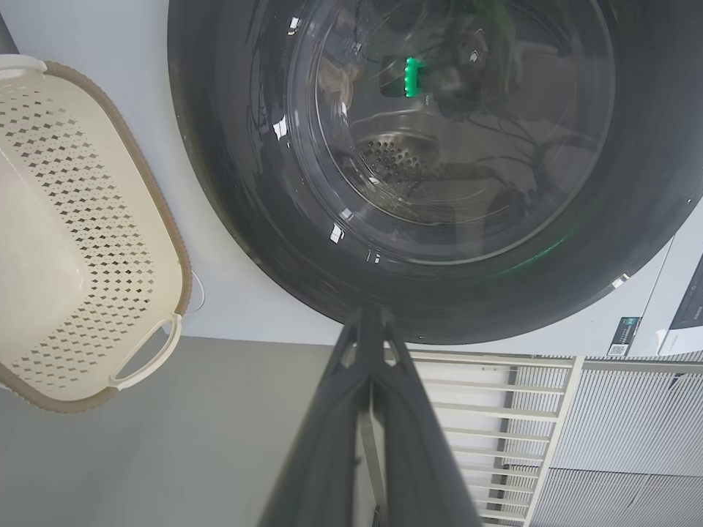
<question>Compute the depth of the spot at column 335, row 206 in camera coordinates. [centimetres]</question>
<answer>About 39.6 centimetres.</answer>
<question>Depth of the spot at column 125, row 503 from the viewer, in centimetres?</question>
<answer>Approximately 51.1 centimetres.</answer>
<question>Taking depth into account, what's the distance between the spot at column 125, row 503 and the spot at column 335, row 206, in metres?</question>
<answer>They're about 0.507 metres apart.</answer>
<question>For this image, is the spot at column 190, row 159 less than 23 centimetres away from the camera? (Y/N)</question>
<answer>N</answer>
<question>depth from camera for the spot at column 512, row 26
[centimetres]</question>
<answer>The depth is 27.1 centimetres.</answer>
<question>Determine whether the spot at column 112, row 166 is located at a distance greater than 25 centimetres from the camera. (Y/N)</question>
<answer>Y</answer>
